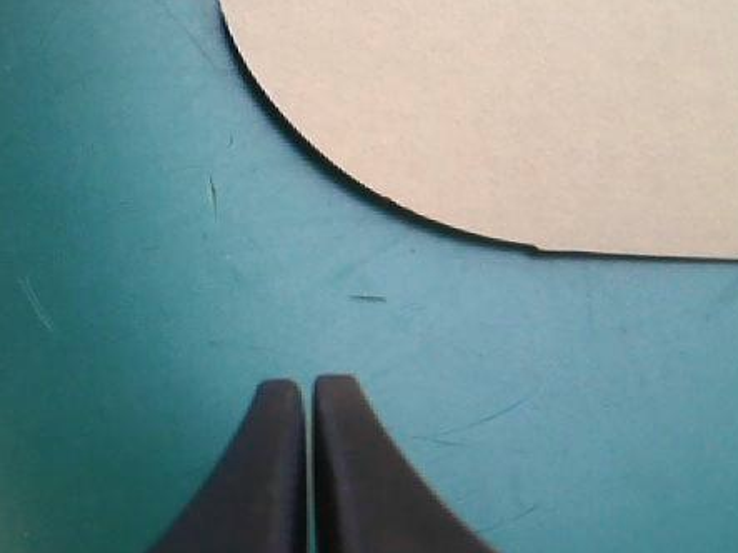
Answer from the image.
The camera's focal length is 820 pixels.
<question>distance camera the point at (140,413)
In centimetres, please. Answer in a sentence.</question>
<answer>The point at (140,413) lies at roughly 20.7cm from the camera.</answer>
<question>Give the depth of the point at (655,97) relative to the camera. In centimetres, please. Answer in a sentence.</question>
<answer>In camera coordinates, the point at (655,97) has a depth of 24.5cm.</answer>
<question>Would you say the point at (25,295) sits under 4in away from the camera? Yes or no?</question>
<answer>no</answer>
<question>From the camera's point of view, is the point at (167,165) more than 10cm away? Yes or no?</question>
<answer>yes</answer>
